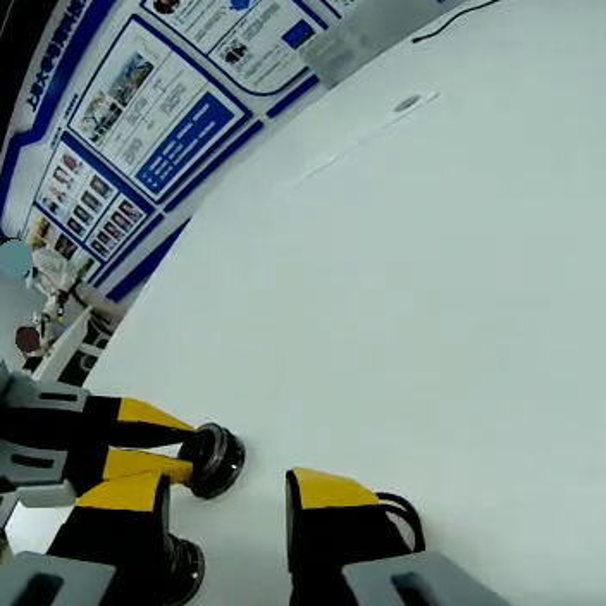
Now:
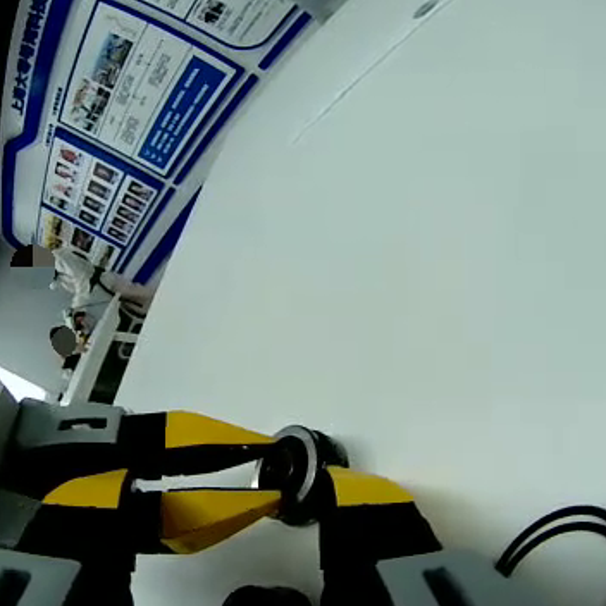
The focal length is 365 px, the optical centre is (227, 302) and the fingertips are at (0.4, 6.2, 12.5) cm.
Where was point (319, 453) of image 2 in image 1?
[226, 445]
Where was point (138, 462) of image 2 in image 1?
[98, 428]
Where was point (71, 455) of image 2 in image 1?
[49, 417]
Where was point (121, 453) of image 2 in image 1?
[85, 421]
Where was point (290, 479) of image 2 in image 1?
[199, 457]
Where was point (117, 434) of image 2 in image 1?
[84, 407]
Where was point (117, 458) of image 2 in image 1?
[83, 424]
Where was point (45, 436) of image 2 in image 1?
[29, 400]
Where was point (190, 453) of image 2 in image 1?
[134, 428]
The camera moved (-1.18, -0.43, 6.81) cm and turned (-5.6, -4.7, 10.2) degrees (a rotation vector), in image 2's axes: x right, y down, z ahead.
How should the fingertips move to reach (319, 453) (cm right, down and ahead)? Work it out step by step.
In image 1: (226, 445)
Lens distortion: too large to triangulate
Depth ~ 13.1 cm
Right of the camera ~ 3.6 cm
Down from the camera ~ 5.9 cm
Offset = (right, down, depth) - fingertips = (3.6, 5.9, 13.1) - (0.4, 6.2, 12.5) = (3.2, -0.3, 0.6) cm
Would the fingertips close on that exact spot? maybe
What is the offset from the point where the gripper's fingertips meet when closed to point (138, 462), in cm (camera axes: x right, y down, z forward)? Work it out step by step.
In image 1: (98, 428)
Lens distortion: significant, but it mostly cancels in the depth
With the camera's turn undone = (98, 428) rotated by (5.6, 4.7, -10.2) degrees = (154, 404)
Shift in y = 404 - 462 = -58 px
Pixels from centre = 404 - 302 = 102 px
Depth = (focal length * move down - pixels from centre * move ahead) / shift = (365 * (-0.43) - 102 * 6.81) / (-58) = (-156.95 - 694.62) / (-58) = -851.57 / (-58) = 14.7 cm
Right of the camera ~ -3.9 cm
Down from the camera ~ 7.1 cm
Offset = (right, down, depth) - fingertips = (-3.9, 7.1, 14.7) - (0.4, 6.2, 12.5) = (-4.3, 0.9, 2.2) cm
Would the fingertips close on that exact spot? no
